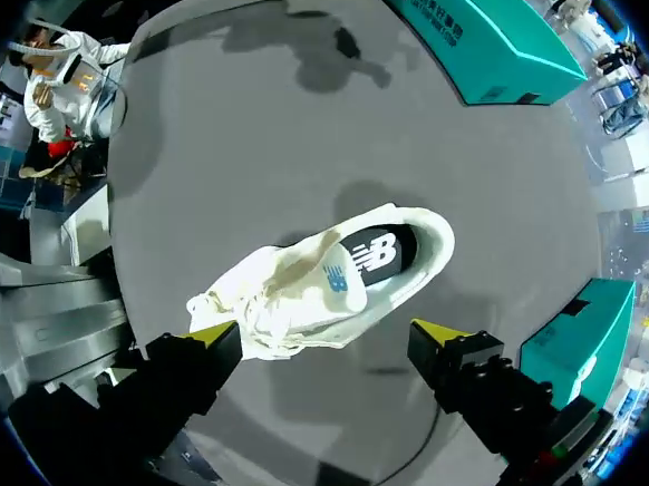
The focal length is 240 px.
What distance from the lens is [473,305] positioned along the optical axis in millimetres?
267

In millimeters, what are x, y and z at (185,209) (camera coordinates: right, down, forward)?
(-187, -45, 277)

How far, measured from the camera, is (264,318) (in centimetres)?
18.0

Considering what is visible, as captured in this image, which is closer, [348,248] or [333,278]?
[333,278]

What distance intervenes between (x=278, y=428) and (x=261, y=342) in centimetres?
21.3

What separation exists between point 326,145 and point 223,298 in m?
0.21

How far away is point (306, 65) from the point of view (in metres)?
0.28

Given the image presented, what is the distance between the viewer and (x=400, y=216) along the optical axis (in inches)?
7.26

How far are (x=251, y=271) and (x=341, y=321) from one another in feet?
0.33

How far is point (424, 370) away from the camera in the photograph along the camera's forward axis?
0.08m

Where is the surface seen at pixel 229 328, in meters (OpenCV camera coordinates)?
(-0.043, 0.038, 0.096)

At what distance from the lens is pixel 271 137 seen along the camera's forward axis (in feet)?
0.91

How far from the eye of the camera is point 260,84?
0.915ft

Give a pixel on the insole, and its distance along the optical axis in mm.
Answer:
(378, 252), 235 mm

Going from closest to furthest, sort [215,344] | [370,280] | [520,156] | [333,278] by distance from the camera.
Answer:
[215,344] < [333,278] < [370,280] < [520,156]

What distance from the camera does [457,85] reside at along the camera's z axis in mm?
264

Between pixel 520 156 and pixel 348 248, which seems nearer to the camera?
pixel 348 248

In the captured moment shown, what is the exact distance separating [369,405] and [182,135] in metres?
0.47
